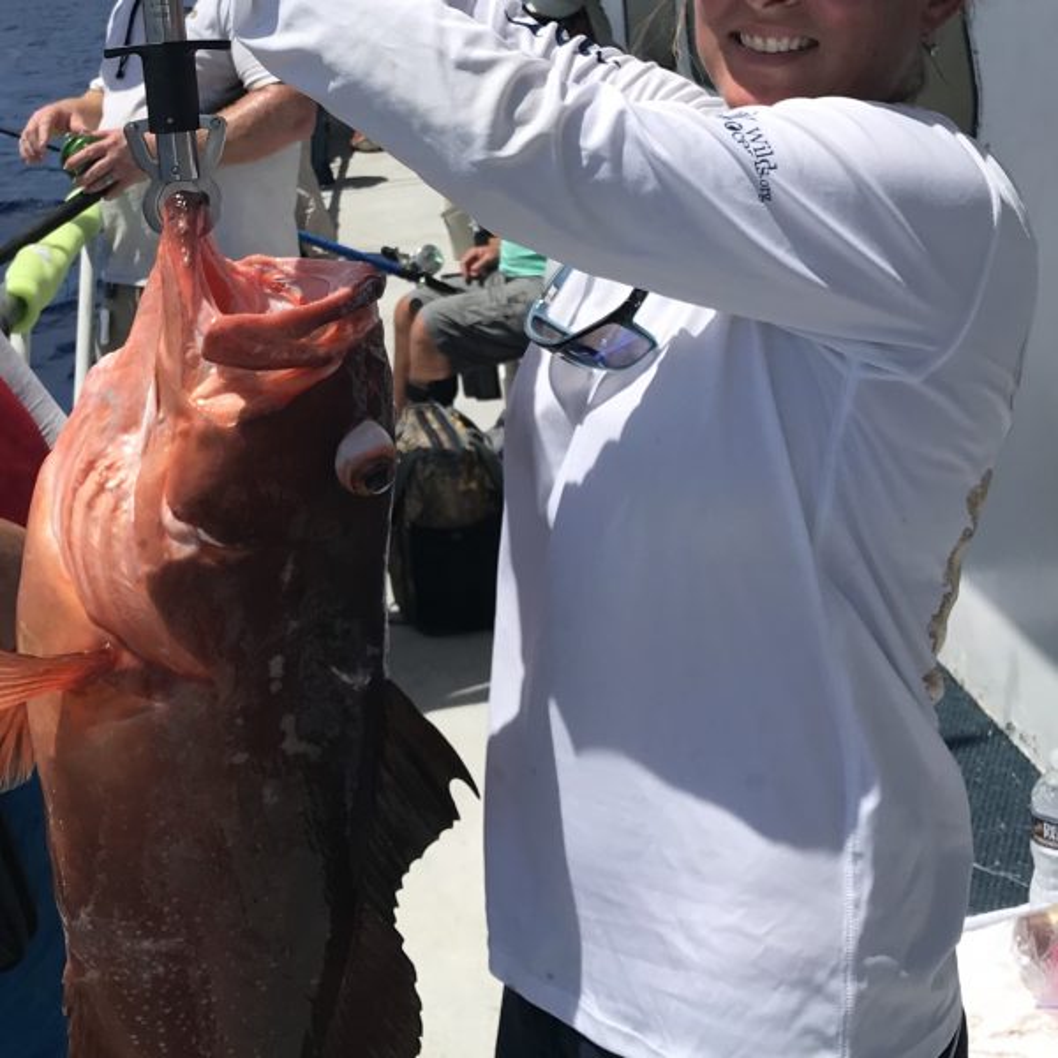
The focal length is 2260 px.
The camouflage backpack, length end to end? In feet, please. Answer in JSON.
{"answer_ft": 1.4}
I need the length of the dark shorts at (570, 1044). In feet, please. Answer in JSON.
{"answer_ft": 1.5}
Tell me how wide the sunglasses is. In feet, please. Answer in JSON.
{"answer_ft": 0.4}
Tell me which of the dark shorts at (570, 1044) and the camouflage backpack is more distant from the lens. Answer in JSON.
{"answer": "camouflage backpack"}
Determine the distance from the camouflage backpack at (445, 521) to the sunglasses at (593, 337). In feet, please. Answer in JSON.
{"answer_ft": 6.9}
